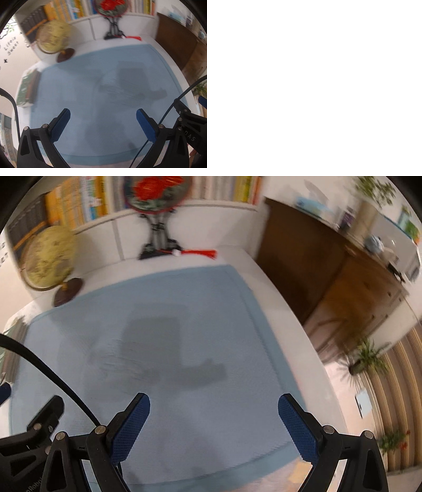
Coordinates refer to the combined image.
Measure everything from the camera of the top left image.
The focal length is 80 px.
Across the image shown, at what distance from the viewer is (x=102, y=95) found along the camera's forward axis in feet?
0.887

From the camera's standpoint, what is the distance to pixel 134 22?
382mm

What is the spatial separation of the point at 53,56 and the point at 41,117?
1.403 ft

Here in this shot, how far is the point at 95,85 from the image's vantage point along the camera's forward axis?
0.968 ft

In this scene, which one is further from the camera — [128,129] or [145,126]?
[128,129]

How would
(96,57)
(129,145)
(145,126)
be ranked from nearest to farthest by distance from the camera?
(145,126) → (129,145) → (96,57)

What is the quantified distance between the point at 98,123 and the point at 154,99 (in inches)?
8.20

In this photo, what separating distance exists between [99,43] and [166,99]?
0.479 metres

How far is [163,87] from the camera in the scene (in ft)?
0.832

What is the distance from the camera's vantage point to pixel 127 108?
23.8 cm

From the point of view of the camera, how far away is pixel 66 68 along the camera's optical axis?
0.370 meters

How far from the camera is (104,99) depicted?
0.264m

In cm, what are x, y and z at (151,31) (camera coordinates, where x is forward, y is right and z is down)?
(43.0, 39.5, -43.9)

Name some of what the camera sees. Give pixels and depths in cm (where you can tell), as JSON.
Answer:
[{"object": "pale blue quilted mat", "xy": [90, 83], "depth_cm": 30.1}, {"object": "dark brown wooden cabinet", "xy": [181, 42]}, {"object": "white worktop", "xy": [23, 118]}]

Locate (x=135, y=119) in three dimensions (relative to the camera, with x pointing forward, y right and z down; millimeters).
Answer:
(215, 102, 104)

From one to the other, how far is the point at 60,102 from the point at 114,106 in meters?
0.208

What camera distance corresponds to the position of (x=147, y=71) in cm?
29.9

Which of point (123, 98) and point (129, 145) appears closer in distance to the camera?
point (129, 145)
